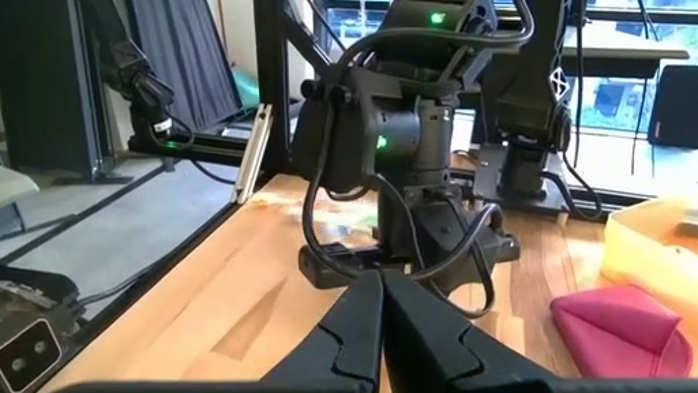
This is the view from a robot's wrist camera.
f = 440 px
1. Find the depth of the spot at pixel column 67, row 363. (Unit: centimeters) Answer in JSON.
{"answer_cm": 35}
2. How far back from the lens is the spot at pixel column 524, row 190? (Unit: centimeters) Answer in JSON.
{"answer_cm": 60}
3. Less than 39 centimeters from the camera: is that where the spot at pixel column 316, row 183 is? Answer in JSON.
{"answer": true}
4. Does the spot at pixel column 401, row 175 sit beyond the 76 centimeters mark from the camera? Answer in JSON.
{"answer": false}
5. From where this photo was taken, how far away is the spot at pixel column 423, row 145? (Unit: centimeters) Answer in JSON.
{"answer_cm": 32}
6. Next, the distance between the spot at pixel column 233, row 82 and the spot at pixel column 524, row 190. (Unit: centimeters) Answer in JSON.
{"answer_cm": 331}
